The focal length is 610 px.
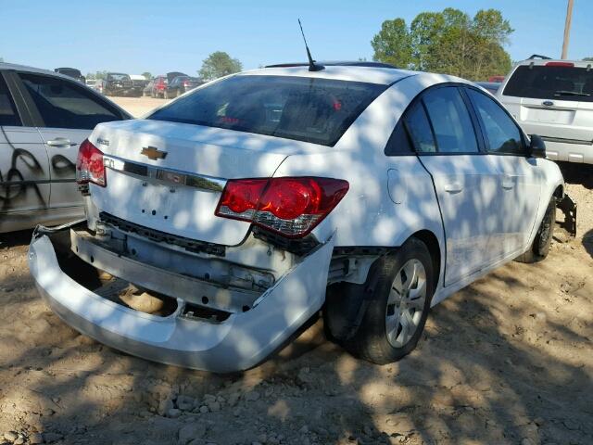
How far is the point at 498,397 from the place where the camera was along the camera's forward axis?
3271 millimetres

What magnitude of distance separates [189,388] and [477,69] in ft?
165

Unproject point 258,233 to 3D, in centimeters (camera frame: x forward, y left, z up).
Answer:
(279, 17, -5)

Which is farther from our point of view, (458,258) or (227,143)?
(458,258)

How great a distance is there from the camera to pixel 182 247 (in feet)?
9.82

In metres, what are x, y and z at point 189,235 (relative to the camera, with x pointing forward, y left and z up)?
(2.93, 0.51, -0.06)

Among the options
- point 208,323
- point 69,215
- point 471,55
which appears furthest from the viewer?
point 471,55

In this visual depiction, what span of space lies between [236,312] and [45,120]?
3229 millimetres

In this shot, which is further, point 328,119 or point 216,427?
point 328,119

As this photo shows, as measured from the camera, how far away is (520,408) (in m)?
3.16

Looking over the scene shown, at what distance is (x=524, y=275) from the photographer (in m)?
5.41

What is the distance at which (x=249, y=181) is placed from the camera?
2795 millimetres

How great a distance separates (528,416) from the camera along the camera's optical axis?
308 cm

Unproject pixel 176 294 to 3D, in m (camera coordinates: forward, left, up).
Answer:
(2.90, 0.57, -0.34)

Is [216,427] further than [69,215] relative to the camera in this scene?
No

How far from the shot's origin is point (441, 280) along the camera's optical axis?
12.6 ft

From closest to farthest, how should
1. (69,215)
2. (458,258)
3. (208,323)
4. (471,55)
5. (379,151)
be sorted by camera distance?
1. (208,323)
2. (379,151)
3. (458,258)
4. (69,215)
5. (471,55)

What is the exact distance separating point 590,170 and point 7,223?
8.89 m

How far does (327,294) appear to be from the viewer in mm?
3174

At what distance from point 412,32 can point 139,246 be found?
65744mm

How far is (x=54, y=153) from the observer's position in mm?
5027

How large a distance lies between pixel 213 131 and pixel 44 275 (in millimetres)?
1199

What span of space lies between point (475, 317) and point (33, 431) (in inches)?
117
